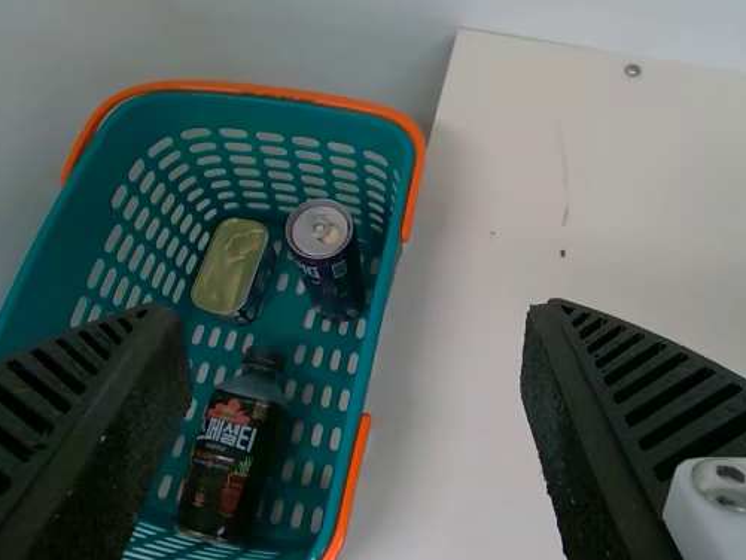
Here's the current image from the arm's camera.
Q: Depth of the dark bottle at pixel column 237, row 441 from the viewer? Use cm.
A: Around 48 cm.
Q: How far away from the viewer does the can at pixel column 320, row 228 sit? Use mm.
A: The camera is 468 mm from the can at pixel column 320, row 228.
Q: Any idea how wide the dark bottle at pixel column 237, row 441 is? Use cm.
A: I'd say 6 cm.
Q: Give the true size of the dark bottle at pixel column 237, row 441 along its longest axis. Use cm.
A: Looks like 16 cm.
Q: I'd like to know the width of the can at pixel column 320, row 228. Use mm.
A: I'd put it at 51 mm.
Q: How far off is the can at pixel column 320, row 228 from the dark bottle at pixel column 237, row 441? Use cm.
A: Straight line: 19 cm.
